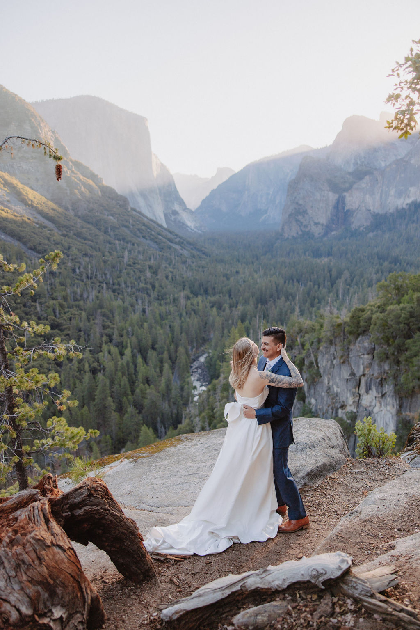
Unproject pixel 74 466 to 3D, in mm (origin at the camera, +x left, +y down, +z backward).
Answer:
(2526, 2820, -6727)

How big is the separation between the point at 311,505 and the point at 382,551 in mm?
1996

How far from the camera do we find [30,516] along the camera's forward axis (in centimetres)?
290

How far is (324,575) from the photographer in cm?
288

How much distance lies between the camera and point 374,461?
7.74 metres

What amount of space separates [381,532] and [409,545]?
31.1 inches

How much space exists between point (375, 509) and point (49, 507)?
4.33 meters

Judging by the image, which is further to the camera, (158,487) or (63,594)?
(158,487)

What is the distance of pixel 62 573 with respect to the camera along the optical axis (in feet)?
8.85

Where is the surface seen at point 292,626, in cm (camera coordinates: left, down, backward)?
(-62, 235, -272)

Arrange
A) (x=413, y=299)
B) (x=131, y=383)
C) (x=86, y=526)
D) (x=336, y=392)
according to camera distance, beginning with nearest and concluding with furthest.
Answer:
(x=86, y=526)
(x=413, y=299)
(x=336, y=392)
(x=131, y=383)

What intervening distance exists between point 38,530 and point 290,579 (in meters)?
2.04

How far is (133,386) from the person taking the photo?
5794 centimetres

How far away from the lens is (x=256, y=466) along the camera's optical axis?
186 inches

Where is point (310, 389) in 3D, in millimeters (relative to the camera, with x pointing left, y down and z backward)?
(-13642, 10058, -48906)

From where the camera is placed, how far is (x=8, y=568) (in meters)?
2.54

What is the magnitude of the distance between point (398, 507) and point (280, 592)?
10.1ft

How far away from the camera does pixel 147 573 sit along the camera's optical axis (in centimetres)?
373

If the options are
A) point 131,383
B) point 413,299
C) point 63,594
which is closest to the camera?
point 63,594

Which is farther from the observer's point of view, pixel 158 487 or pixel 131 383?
pixel 131 383

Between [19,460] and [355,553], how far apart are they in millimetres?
6860

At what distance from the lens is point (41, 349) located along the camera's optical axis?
8133mm
